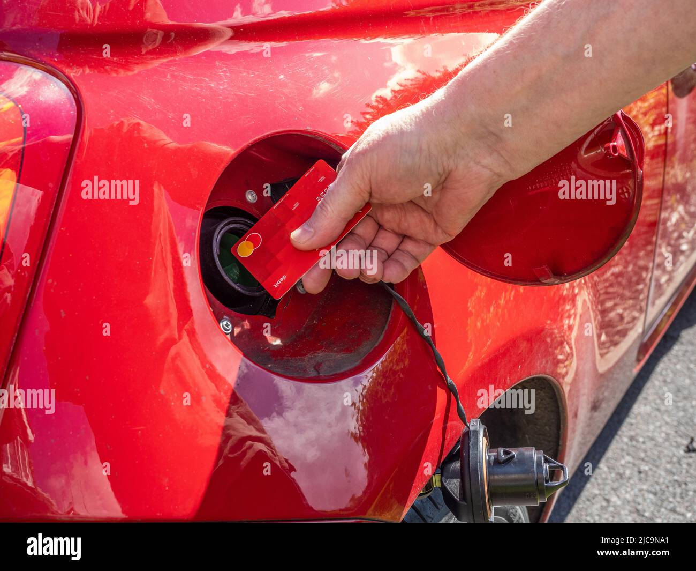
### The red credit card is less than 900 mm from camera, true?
yes

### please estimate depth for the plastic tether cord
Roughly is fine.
706 mm

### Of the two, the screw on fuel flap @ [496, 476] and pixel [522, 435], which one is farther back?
pixel [522, 435]

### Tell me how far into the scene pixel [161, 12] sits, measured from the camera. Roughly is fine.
705 mm

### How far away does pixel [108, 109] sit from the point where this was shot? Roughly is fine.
651 mm

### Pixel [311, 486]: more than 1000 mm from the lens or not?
no

